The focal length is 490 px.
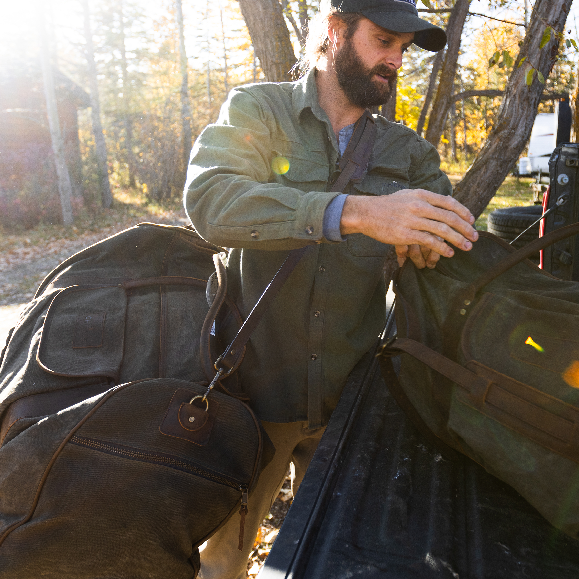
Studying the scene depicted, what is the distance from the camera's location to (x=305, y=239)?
1465 mm

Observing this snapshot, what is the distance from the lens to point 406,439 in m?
1.57

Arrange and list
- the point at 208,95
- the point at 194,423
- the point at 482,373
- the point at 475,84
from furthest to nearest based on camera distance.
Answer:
the point at 208,95, the point at 475,84, the point at 194,423, the point at 482,373

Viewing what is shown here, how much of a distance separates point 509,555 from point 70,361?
1368 millimetres

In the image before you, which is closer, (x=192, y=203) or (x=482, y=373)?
(x=482, y=373)

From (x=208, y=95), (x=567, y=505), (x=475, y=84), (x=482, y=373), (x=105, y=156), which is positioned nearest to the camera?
(x=567, y=505)

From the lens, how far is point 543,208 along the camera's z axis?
10.3 feet

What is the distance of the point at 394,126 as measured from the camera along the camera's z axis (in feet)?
7.11

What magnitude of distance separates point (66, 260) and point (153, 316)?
435 millimetres

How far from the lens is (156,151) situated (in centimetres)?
1787

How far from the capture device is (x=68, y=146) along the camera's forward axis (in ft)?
61.2

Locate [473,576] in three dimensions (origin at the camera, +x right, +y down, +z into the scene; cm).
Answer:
(39, 61, 106)

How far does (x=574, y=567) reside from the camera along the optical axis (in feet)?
3.51

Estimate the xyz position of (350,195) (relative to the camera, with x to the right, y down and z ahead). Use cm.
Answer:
(19, -30, 155)

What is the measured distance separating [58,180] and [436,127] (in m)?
14.2

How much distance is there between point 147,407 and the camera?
1477 mm

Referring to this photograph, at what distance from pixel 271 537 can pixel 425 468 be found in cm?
196

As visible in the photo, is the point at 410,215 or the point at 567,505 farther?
the point at 410,215

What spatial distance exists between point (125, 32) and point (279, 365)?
3268cm

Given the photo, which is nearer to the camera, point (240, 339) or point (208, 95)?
point (240, 339)

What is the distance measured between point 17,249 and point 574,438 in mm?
12824

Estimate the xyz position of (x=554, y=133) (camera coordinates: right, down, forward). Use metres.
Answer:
(4.94, -2.91, 9.06)

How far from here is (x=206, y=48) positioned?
3146 cm
